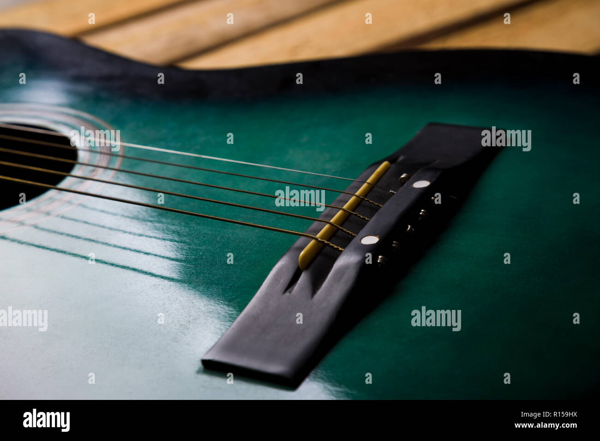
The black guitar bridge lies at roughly three hundred eighty-three millimetres from the camera.
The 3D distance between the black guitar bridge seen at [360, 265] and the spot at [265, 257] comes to fifty millimetres.
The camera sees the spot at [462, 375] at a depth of three hundred forty-one millimetres.
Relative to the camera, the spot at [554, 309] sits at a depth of three hundred sixty-three millimetres.
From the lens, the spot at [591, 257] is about three hundred eighty-seven millimetres away.
